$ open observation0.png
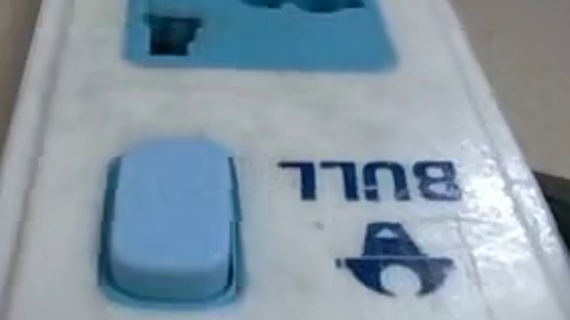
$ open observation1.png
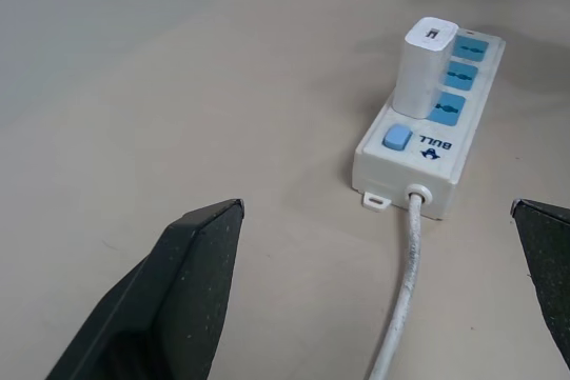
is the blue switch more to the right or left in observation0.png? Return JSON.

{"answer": "left"}

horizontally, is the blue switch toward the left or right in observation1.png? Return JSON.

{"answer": "right"}

